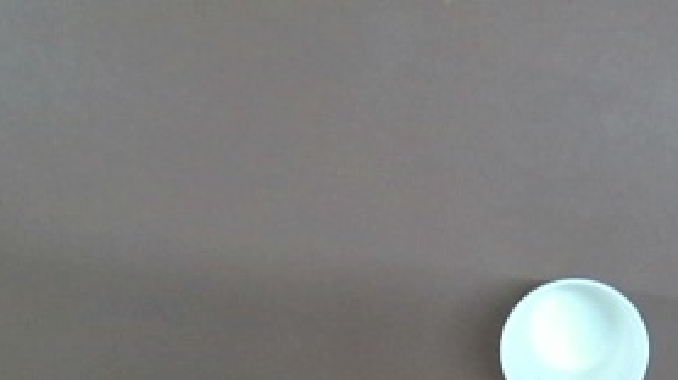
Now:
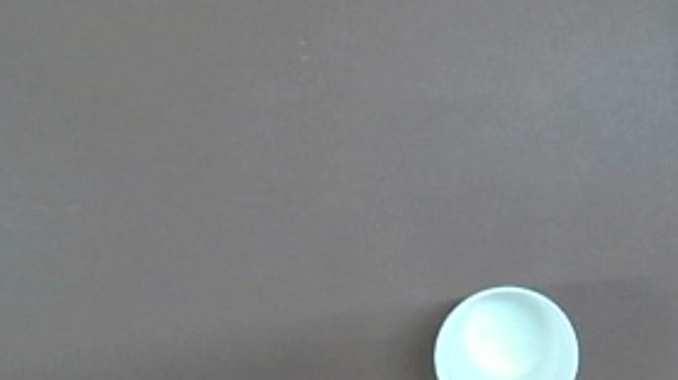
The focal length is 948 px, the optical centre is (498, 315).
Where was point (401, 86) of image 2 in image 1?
[536, 53]
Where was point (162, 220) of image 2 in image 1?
[264, 124]
